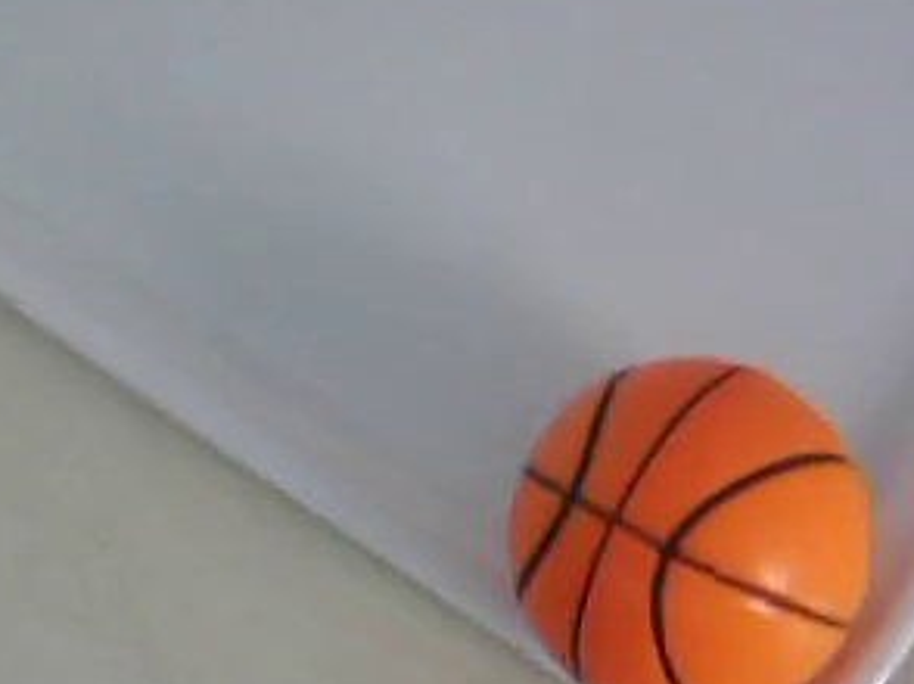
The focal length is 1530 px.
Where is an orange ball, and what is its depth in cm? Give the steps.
Pixel: (694, 539)
Edges: (508, 540), (872, 540)
Size in the image = 872 - 508 = 364 px
Real size ~ 5.6 cm
Depth = focal length * real size / size in the image = 1530 * 5.6 / 364 = 23.5 cm
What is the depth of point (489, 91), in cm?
30.9
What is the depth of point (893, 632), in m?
0.263
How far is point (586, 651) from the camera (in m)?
0.233
